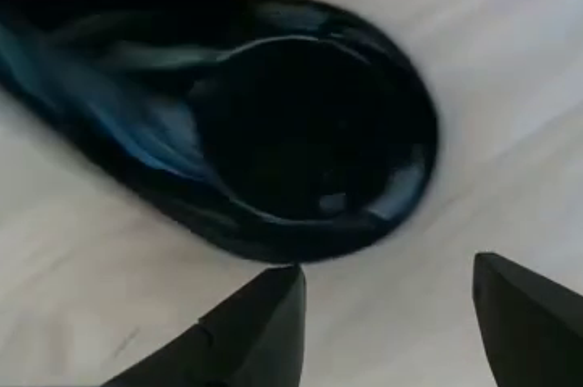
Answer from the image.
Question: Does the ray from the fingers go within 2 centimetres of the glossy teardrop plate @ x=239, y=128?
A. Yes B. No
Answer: B.

